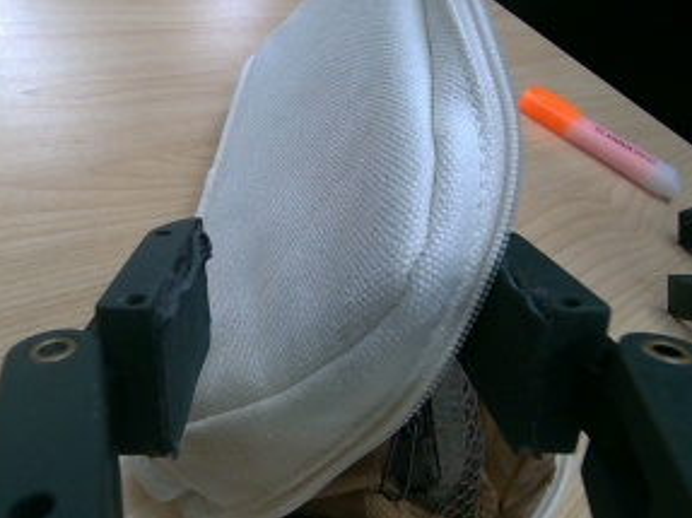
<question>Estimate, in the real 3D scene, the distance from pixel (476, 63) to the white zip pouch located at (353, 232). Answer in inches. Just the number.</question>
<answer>1.5</answer>
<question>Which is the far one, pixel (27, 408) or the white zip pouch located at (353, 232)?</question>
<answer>white zip pouch located at (353, 232)</answer>
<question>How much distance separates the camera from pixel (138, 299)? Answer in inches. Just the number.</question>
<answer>3.0</answer>
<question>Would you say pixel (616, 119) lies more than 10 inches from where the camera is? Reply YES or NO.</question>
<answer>YES.</answer>
